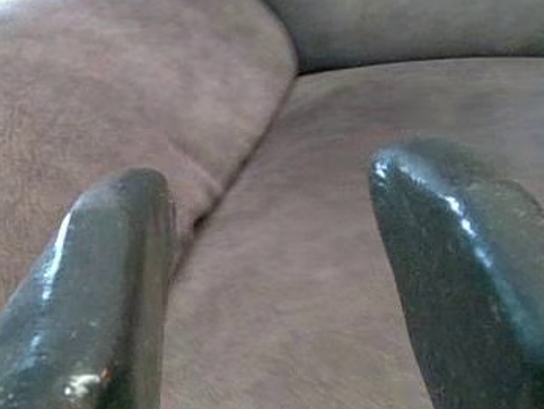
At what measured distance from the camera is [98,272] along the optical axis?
0.063 m

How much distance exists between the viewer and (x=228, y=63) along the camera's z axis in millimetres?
492

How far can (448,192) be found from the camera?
0.255ft

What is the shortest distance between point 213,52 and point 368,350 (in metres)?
0.278

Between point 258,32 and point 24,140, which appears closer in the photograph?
point 24,140

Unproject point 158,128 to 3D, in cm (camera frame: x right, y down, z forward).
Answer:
(-6.9, -4.5, 37.0)

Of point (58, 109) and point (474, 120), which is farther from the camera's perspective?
point (474, 120)

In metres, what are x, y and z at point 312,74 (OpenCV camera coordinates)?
(0.036, -0.126, 0.619)

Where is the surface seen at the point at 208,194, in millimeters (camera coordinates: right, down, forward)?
(-41, -7, 393)

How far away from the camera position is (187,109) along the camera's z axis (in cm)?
40.9

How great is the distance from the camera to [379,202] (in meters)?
0.102

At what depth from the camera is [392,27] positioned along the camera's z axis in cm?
59.4

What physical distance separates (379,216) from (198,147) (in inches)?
12.00

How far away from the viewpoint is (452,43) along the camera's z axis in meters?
0.592

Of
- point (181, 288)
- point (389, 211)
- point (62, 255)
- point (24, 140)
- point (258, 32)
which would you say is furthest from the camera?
point (258, 32)

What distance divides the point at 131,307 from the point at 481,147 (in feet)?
1.265

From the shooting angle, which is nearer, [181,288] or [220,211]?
[181,288]

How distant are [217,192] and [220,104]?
7.7 centimetres

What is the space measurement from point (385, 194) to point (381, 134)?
362mm

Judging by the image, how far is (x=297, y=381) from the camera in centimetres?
28.6

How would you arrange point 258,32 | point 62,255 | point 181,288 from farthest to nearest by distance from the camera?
1. point 258,32
2. point 181,288
3. point 62,255

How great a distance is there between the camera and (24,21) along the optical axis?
378mm

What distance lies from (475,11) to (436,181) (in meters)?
0.546
